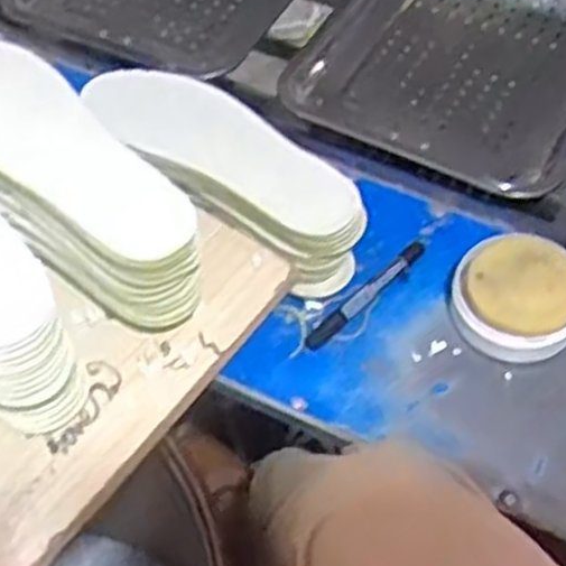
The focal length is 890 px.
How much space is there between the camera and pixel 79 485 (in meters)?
0.60

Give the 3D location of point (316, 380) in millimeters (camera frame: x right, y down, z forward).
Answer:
(27, 77, 696)

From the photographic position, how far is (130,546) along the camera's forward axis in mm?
1035

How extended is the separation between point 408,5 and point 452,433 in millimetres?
478

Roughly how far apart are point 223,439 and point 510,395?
0.52 metres

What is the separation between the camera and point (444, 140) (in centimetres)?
79.0

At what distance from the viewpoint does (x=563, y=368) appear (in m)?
0.70

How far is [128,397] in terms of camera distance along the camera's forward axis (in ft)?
2.07

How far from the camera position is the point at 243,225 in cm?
71.9

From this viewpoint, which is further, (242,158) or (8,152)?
(242,158)

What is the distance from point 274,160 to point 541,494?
1.098ft

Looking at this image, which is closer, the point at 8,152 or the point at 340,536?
the point at 340,536

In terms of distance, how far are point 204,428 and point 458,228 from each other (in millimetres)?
492

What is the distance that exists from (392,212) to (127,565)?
51.9cm

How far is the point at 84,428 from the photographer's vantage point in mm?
618

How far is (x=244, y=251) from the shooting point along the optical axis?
2.343ft

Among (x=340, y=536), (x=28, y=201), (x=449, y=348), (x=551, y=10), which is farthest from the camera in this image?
(x=551, y=10)

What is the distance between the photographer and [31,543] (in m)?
0.57

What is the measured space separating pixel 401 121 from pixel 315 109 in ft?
0.26

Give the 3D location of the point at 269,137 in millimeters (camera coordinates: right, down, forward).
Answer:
(-11, -120, 735)

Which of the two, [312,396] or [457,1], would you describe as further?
[457,1]

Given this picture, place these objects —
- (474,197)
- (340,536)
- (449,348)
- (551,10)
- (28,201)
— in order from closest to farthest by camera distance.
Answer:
(340,536), (28,201), (449,348), (474,197), (551,10)

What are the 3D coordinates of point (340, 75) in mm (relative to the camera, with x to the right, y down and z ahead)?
(55, -198, 854)
